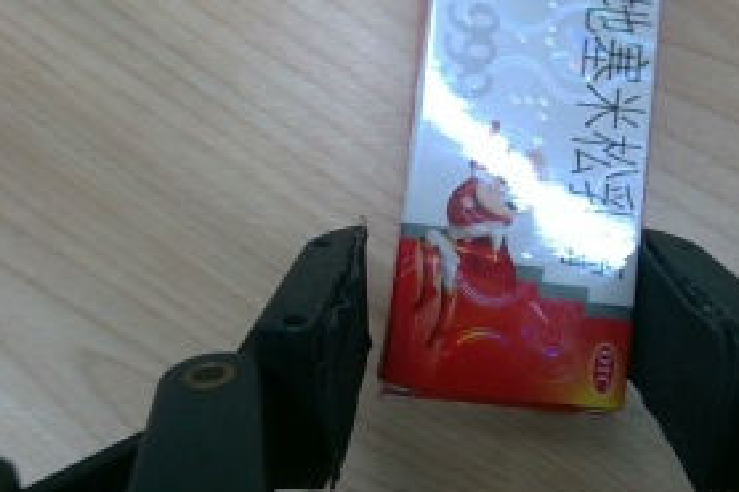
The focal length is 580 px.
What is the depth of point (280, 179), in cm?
11.9
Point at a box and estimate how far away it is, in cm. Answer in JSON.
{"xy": [535, 94], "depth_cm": 8.8}
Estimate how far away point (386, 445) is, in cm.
11.6
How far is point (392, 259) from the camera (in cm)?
11.7
